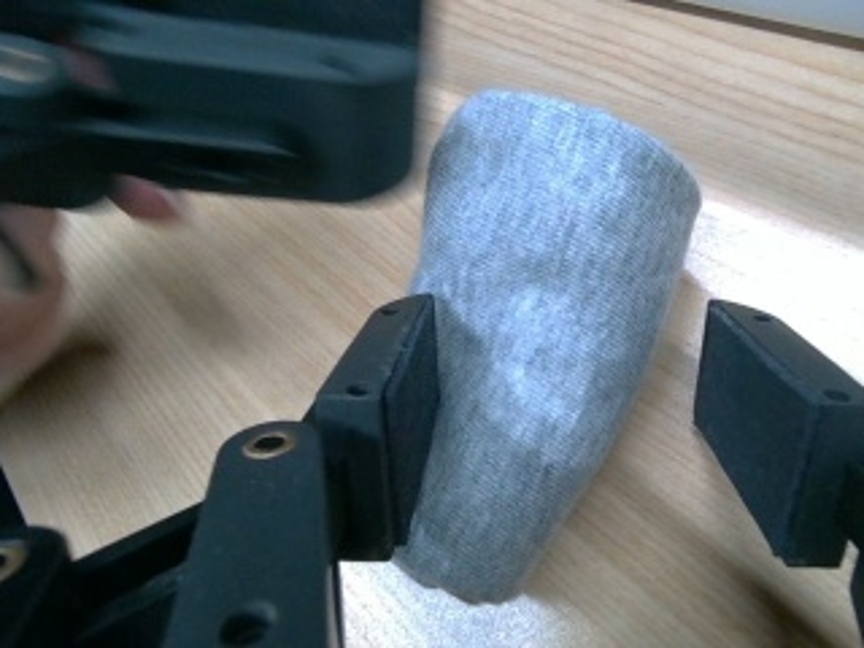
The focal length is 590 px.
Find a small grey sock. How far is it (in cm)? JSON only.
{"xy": [562, 198], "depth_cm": 8.6}
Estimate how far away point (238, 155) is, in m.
0.08
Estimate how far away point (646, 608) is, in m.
0.10
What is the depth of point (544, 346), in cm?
8.9
